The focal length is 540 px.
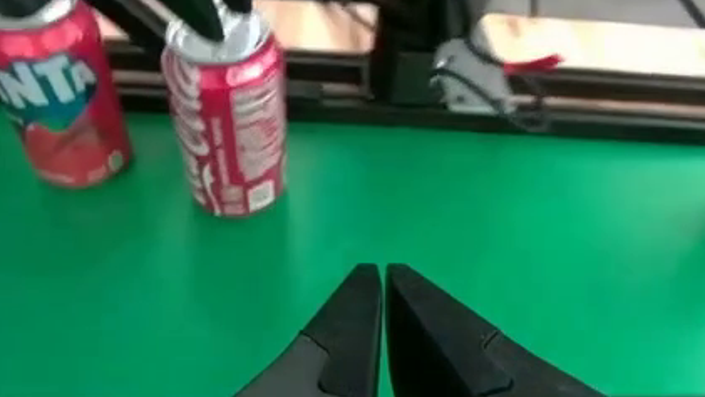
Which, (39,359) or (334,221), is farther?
(334,221)

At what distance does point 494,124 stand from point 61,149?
307 millimetres

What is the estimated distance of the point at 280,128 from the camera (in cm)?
32.3

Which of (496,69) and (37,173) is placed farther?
(496,69)

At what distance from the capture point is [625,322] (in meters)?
0.328

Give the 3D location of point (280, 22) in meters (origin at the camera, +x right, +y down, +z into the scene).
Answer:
(-0.067, -0.164, 0.508)

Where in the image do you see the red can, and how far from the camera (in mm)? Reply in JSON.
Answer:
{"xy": [56, 91], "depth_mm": 296}

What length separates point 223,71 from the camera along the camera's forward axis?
0.873 ft

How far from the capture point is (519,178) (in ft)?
1.323

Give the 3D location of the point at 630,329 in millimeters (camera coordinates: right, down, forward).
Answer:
(165, 78, 326)

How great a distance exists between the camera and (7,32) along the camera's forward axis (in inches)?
10.68

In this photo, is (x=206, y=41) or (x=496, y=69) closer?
(x=206, y=41)

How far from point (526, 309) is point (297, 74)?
0.257 m

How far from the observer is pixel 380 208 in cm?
37.2

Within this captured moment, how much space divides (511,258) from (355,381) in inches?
12.13

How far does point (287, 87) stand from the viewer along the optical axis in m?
0.412

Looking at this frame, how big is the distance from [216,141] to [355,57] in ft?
0.643

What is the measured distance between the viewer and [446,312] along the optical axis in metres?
0.082
